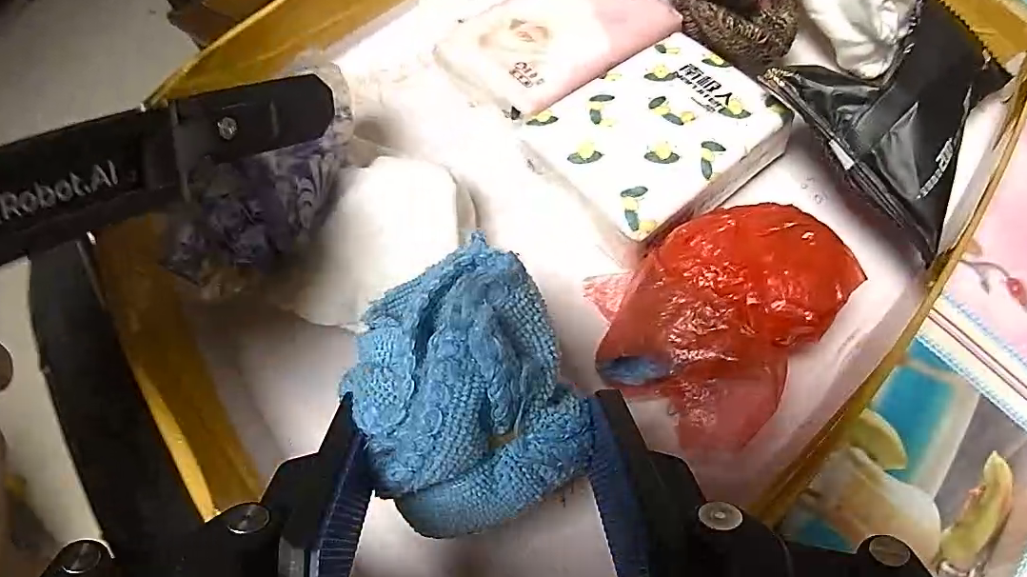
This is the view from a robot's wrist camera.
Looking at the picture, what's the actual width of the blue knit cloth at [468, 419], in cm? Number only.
4.2
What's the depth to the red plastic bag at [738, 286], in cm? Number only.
14.0
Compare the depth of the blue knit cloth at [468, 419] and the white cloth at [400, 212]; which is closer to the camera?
blue knit cloth
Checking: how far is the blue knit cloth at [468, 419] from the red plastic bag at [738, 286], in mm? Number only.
79
